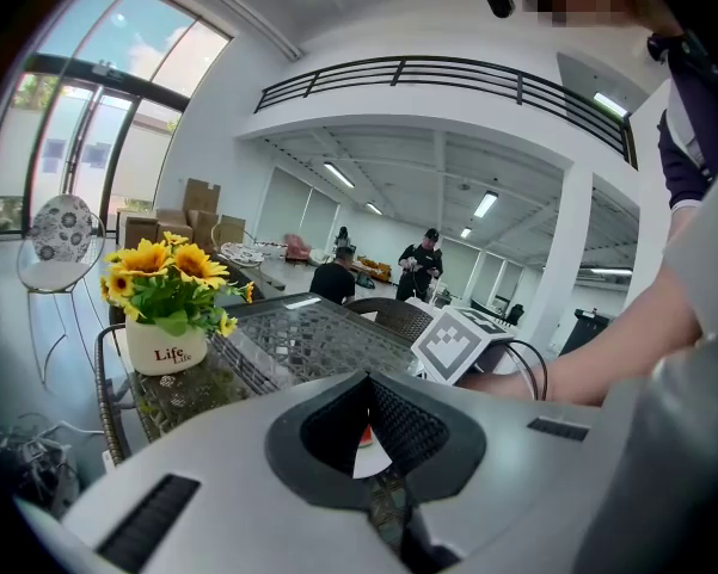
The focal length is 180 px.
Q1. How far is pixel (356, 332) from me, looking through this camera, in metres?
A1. Its depth is about 0.506 metres.

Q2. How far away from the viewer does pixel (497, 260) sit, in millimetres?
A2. Around 4519 millimetres.

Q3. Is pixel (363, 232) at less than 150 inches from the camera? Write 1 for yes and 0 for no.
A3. 0

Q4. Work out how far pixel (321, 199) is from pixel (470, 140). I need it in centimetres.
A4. It's about 454.4 centimetres.

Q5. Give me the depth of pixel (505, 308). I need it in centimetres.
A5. Roughly 471.7 centimetres.

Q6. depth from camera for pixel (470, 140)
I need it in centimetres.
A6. 156.6 centimetres, roughly.

